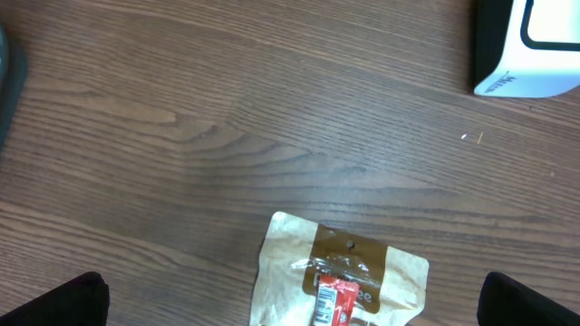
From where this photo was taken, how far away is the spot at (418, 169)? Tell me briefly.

Maybe 13.2in.

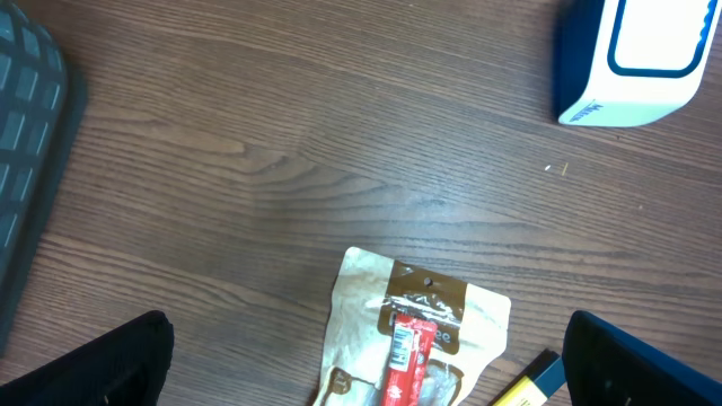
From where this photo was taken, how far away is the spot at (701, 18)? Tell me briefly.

Maybe 10.2in.

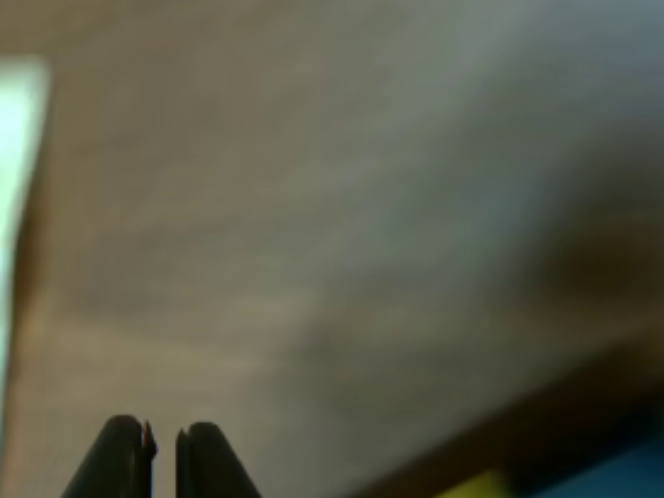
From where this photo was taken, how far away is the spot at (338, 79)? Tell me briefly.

Maybe 5.8in.

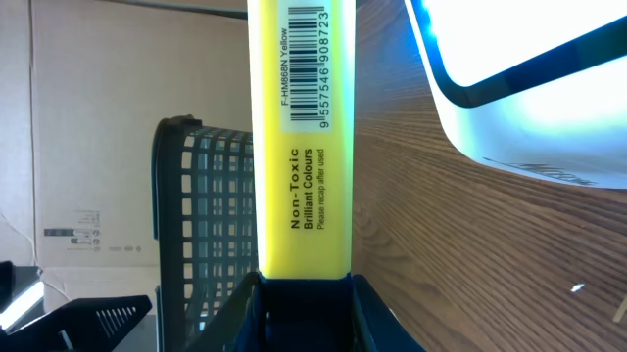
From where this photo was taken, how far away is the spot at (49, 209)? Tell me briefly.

Maybe 30.7in.

